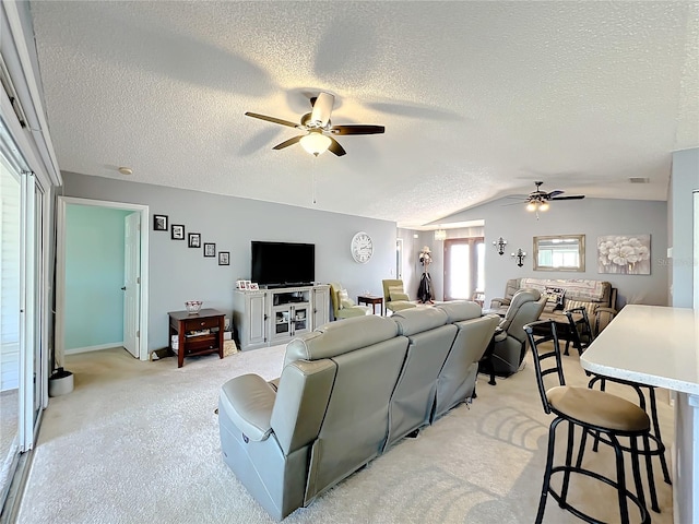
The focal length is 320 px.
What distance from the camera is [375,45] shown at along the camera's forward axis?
2.09m

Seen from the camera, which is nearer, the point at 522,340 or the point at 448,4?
the point at 448,4

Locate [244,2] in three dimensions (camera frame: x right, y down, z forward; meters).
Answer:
(-0.58, -1.42, 1.76)

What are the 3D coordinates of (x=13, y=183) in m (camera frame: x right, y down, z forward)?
(-2.68, -0.62, 2.57)

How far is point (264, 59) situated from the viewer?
225 centimetres

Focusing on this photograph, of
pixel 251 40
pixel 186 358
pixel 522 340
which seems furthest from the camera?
pixel 186 358

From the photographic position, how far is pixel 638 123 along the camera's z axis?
2.77 metres

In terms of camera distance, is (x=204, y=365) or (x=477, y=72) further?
(x=204, y=365)

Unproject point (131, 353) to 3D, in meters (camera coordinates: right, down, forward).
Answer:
(-3.09, 1.29, 4.57)

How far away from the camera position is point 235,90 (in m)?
2.63

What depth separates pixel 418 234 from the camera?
10.5m

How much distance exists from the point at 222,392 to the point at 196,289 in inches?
124

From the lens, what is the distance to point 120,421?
270 cm

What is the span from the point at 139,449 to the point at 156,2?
9.39ft

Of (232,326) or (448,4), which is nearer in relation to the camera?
(448,4)

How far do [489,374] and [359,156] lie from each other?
10.3 ft

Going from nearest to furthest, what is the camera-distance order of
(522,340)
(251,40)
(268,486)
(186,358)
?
1. (268,486)
2. (251,40)
3. (522,340)
4. (186,358)

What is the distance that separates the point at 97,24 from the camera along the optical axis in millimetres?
1922

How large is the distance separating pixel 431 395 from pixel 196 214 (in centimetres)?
405

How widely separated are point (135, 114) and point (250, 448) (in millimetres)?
2926

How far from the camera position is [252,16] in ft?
6.10

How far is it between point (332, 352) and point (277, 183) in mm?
3796

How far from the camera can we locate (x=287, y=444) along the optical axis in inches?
60.6
